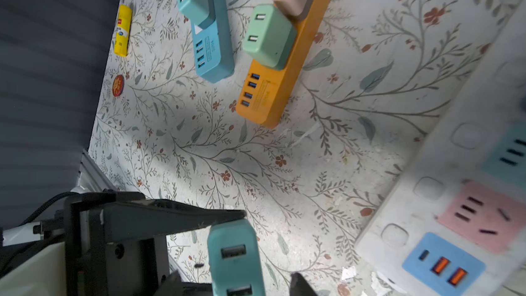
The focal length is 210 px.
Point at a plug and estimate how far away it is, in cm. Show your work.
Position in the image: (236, 270)
Edge pixels: (210, 272), (261, 265)
Span in pixels = √((261 − 210)² + (272 − 265)²) = 51 px
Physical span ≈ 2.5 cm
Depth = focal length × physical span ÷ span in pixels = 210 × 2.5 ÷ 51 = 10.3 cm
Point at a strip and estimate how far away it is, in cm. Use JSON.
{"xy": [451, 208], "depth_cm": 14.9}
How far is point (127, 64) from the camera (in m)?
0.490
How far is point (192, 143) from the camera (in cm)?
35.3
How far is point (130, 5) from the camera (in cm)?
48.8
